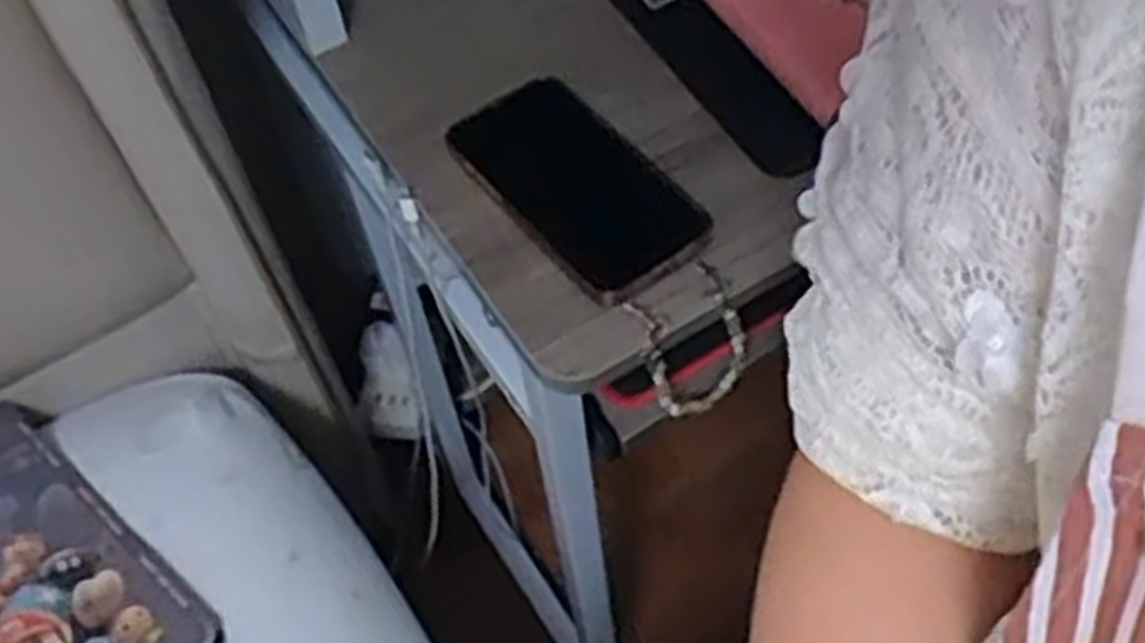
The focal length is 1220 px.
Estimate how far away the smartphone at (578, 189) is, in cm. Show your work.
Edges: (495, 100), (669, 272)
True size across the view ~ 14.2 cm
Size in pixels = sqrt((669 - 495)**2 + (272 - 100)**2) = 245 px
Depth = focal length * true size / size in pixels = 1220 * 14.2 / 245 = 70.7 cm
